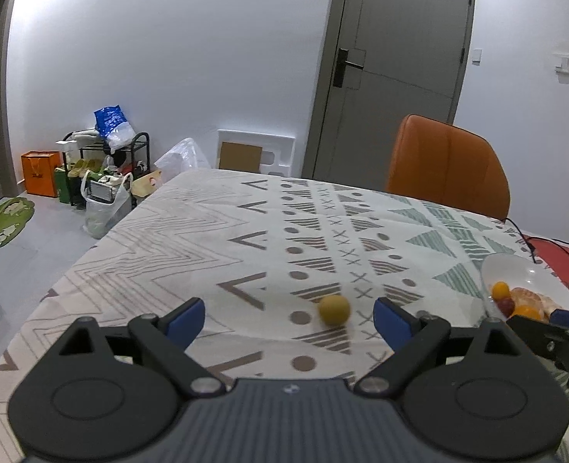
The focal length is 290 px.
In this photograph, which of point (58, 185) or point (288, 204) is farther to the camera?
point (58, 185)

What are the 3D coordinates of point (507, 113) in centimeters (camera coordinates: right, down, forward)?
(107.9, -57.6, 99.3)

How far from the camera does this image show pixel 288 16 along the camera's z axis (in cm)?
127.2

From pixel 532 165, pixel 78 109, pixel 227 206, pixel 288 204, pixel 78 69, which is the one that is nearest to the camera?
pixel 227 206

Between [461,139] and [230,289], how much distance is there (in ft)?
2.775

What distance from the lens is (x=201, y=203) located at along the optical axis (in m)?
0.391

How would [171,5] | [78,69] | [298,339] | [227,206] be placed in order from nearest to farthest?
[298,339] → [227,206] → [171,5] → [78,69]

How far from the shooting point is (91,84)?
4.698 ft

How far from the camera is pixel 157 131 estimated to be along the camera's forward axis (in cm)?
161.5

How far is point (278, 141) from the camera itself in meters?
1.623

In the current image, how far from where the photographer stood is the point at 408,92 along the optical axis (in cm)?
144.9

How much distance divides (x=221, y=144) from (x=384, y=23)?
1205 millimetres

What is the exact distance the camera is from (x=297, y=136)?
162.7 cm

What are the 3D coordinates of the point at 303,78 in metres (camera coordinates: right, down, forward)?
(0.102, -0.859, 1.459)

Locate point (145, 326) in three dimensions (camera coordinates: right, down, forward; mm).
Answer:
(-47, 32, 86)

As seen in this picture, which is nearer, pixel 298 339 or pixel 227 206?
pixel 298 339

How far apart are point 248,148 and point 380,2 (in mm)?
1192

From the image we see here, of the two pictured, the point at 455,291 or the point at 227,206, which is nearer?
the point at 455,291

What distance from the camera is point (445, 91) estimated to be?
1.417 m

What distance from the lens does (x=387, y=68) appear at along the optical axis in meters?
1.388

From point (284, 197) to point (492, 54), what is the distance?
1.565 metres

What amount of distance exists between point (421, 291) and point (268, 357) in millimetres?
181

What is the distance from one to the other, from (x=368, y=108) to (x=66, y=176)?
2.009 metres
